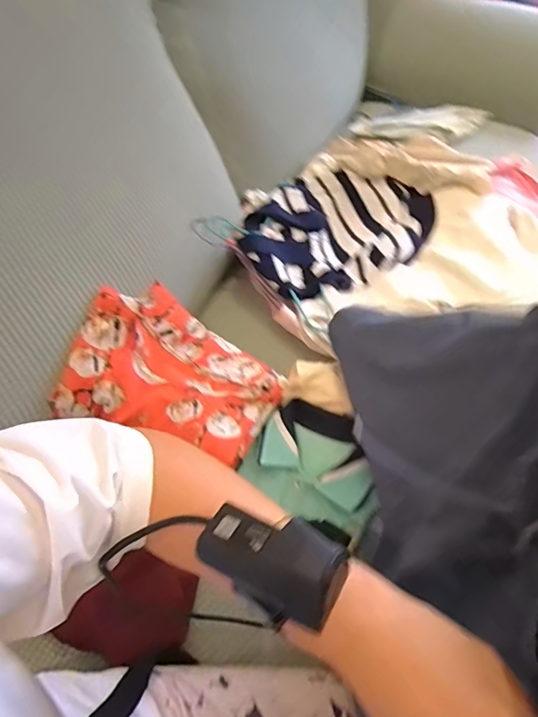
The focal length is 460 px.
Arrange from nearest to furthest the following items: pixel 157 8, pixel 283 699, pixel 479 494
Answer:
pixel 479 494, pixel 283 699, pixel 157 8

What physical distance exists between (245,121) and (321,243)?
303 millimetres

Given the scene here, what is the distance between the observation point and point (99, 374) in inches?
21.95

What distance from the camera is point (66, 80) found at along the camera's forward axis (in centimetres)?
40.1

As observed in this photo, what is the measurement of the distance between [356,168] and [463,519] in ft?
2.612

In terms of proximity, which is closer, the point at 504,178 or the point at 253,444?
the point at 253,444

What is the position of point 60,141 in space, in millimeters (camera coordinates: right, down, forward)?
(-217, -227, 489)

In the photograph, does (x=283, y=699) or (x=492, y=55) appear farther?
(x=492, y=55)

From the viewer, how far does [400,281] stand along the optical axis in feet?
2.618

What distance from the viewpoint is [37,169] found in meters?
0.513

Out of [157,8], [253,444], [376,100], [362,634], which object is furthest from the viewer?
[376,100]

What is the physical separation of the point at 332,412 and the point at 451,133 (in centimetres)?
83.4

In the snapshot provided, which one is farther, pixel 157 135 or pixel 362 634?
pixel 157 135

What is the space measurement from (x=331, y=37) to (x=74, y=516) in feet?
3.871

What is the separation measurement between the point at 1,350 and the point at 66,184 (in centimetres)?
21.6

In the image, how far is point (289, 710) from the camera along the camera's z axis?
16.79 inches

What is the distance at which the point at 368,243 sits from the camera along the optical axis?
856mm

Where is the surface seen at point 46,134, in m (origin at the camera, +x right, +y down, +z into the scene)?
(-0.218, -0.220, 0.459)

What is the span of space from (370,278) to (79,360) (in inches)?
19.61

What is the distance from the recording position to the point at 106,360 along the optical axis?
57.0cm

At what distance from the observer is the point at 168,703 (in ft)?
1.424

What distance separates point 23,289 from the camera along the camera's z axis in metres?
0.524

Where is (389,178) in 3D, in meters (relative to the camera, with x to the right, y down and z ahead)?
(0.243, -0.364, 0.937)
